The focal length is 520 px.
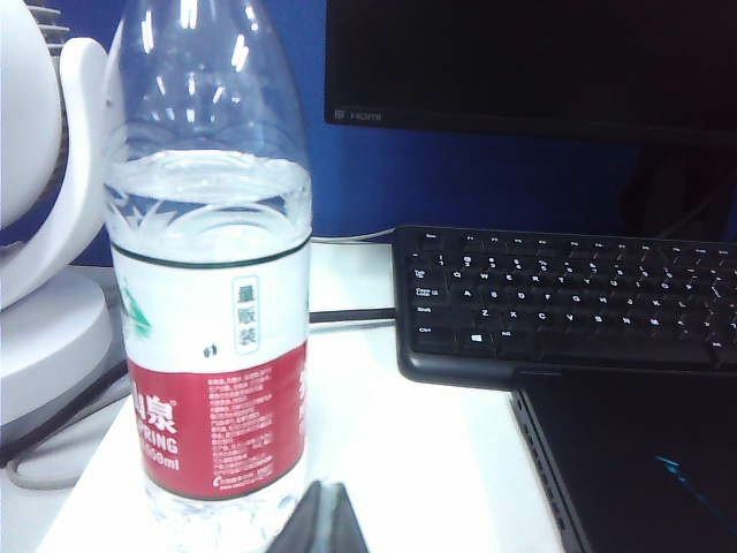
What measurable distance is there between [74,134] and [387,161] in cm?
26.1

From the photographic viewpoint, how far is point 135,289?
0.518 feet

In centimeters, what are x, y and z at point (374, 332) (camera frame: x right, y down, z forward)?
(-0.2, 3.8, 36.6)

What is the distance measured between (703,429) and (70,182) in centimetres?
37.7

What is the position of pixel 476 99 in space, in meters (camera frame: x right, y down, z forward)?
(0.066, -0.121, 0.355)

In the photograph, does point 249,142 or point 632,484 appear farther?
point 632,484

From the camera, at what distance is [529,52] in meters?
0.342

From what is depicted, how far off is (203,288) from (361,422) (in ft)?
0.505

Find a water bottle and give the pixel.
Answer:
[213,289]

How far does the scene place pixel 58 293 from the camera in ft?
1.269

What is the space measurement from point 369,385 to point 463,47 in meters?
0.223

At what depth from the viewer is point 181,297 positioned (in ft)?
0.509

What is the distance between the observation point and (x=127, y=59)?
0.144 metres

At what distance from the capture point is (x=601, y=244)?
41.5cm

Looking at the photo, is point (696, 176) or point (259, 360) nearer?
point (259, 360)

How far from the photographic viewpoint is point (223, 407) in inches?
6.73

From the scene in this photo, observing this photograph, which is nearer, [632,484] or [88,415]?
[632,484]

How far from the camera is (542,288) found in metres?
0.368
